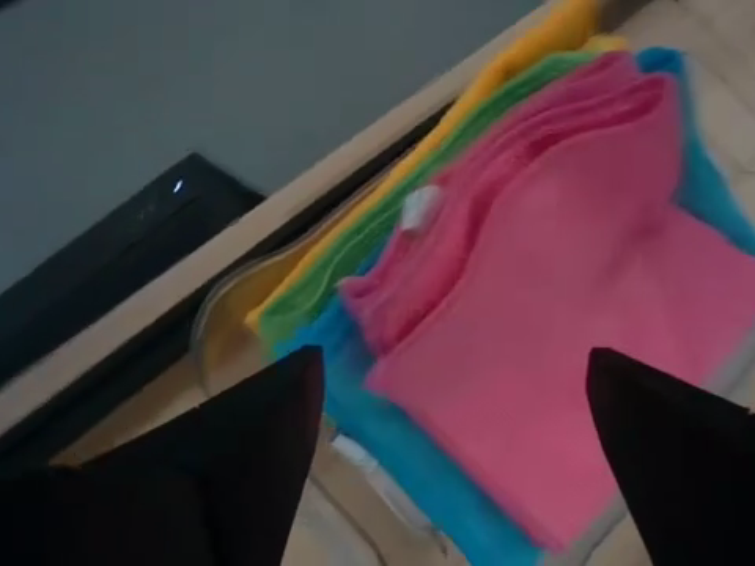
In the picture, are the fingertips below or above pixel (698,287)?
below
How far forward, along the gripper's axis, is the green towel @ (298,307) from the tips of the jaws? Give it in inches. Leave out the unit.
3.2
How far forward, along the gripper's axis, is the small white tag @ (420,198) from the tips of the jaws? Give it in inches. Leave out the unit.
3.1
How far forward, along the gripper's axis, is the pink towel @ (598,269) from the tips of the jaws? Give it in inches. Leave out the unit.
3.6
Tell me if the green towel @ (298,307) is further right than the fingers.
no
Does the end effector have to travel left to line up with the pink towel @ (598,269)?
no
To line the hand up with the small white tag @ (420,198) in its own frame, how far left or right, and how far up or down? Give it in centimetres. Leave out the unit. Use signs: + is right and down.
(-1.0, -2.5)
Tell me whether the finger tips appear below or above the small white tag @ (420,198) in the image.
below
